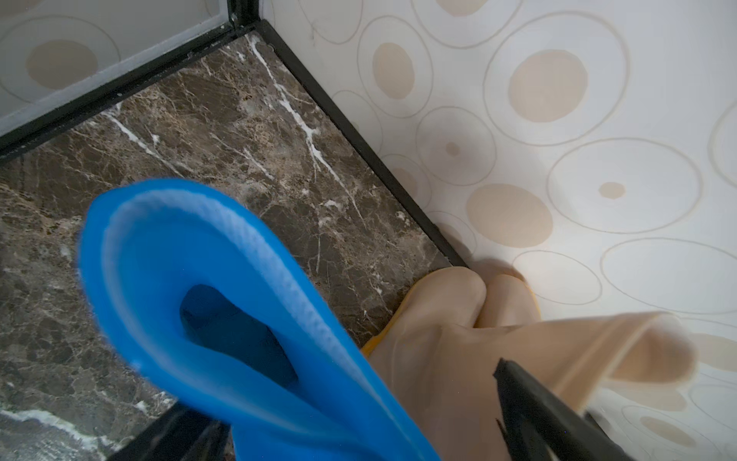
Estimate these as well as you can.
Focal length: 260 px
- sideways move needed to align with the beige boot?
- 120 millimetres right
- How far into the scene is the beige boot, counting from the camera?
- 119 millimetres
